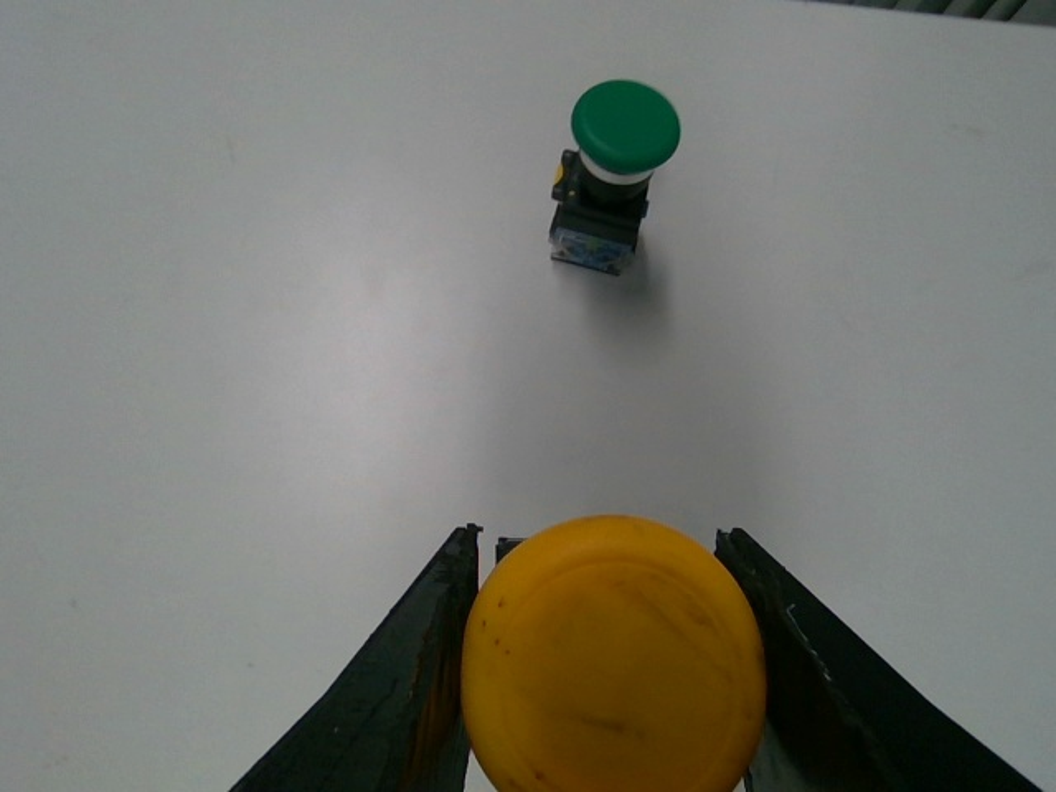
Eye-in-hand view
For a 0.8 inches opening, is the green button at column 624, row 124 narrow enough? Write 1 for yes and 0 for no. 0
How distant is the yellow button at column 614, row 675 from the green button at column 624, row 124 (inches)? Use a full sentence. The direct distance between the green button at column 624, row 124 and the yellow button at column 614, row 675 works out to 7.6 inches.
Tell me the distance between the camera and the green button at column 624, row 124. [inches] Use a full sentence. Measured from the camera, the green button at column 624, row 124 is 8.6 inches away.
